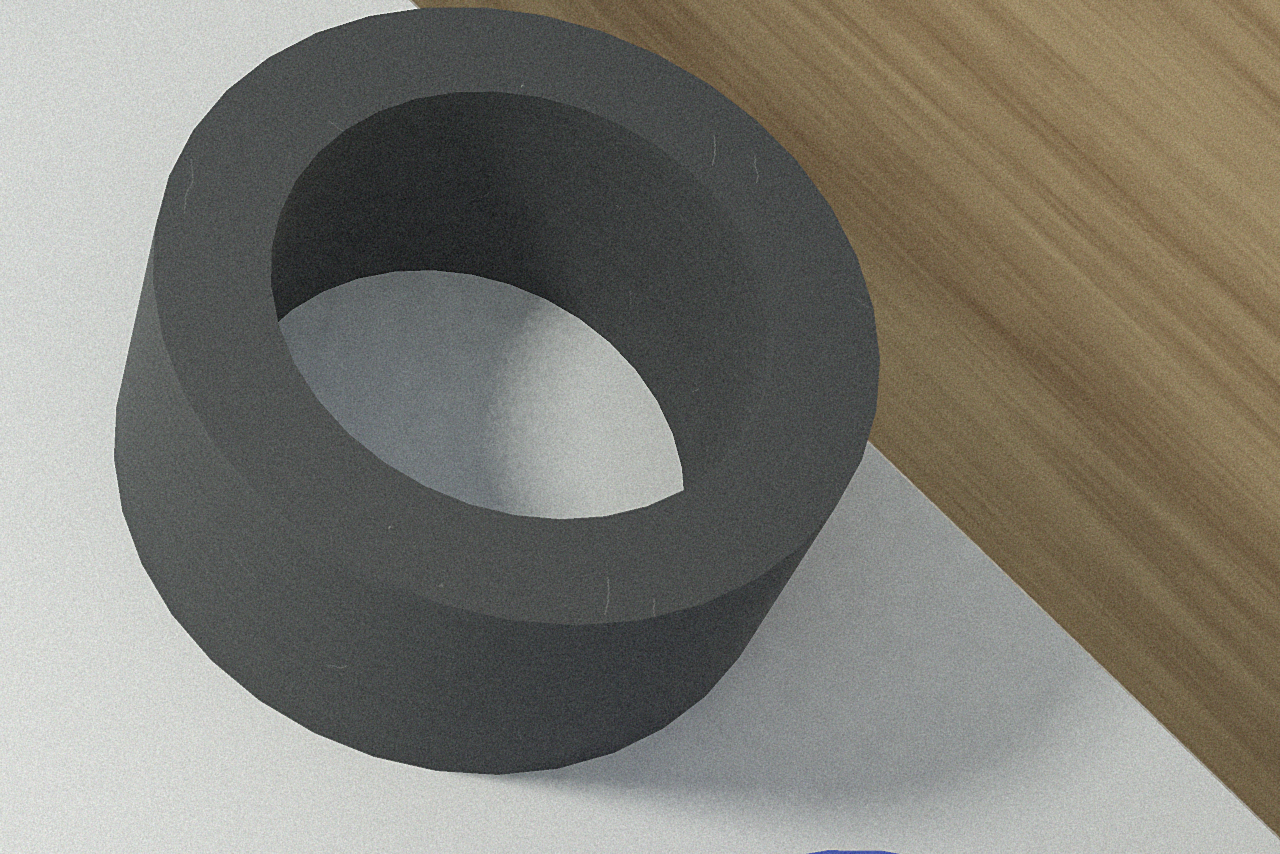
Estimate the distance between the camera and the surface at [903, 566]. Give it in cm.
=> Estimated at 46.1 centimetres.
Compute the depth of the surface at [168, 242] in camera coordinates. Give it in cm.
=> 39.7 centimetres.
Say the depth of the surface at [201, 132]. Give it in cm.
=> That's 40.9 centimetres.
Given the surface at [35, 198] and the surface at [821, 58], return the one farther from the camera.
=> It's the surface at [821, 58].
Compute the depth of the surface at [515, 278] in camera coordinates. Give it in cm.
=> Looks like 46.8 centimetres.
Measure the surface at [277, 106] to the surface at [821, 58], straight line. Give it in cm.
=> About 52.6 centimetres apart.
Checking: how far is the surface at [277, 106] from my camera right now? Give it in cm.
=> Roughly 41.5 centimetres.
